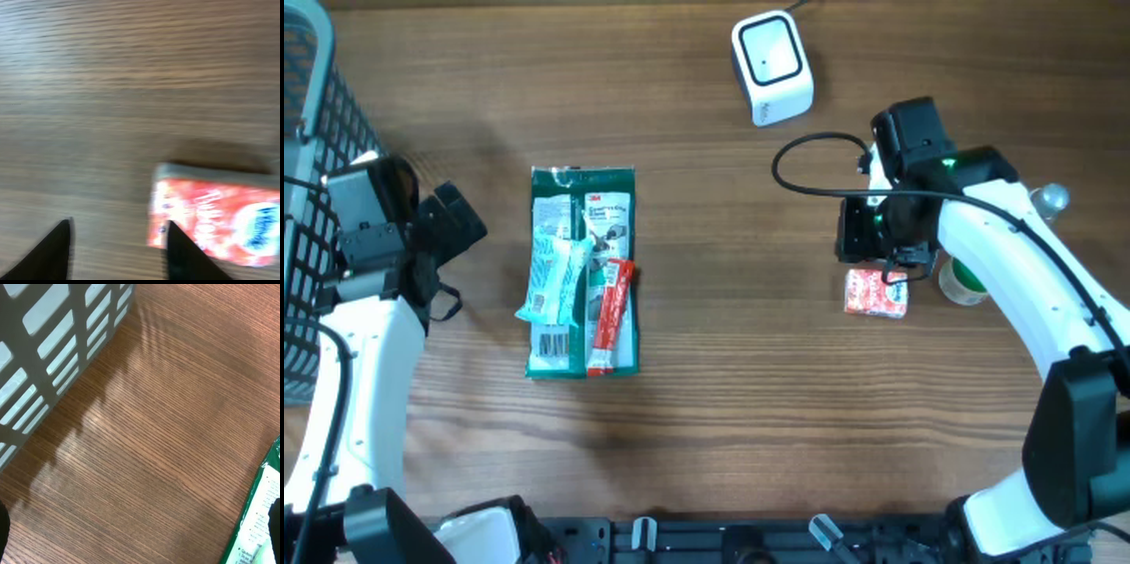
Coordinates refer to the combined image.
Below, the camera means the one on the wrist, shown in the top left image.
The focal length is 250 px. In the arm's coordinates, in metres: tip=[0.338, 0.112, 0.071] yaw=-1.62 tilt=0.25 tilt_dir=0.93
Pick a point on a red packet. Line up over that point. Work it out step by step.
Red packet: at (222, 222)
Where the gripper would land: (143, 156)
Offset right in the image ≈ 0.050 m
Offset up in the image ≈ -0.029 m
Image right, in the arm's axes = (cos(yaw), sin(yaw)) = (cos(-1.62), sin(-1.62)) = (-0.049, -0.999)
Image up, in the arm's axes = (-sin(yaw), cos(yaw)) = (0.999, -0.049)
Move = offset right × image right + offset up × image up = 0.050 × (-0.049, -0.999) + (-0.029) × (0.999, -0.049) = (-0.031, -0.049) m
Target = tip + move = (0.338, 0.112) + (-0.031, -0.049) = (0.307, 0.063) m
Distance to move = √((-0.031)² + (-0.049)²) = 0.058 m
Lined up before moving (within 0.02 m)? 0.058 ≥ 0.02, so no
